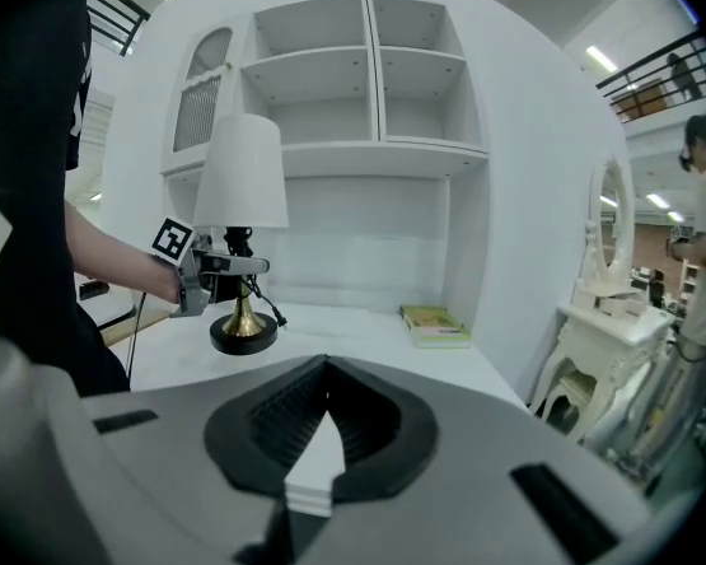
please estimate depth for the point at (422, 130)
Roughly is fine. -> 58 cm
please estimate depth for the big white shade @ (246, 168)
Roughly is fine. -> 23 cm
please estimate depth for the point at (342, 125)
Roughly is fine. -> 58 cm
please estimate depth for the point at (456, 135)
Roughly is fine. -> 50 cm
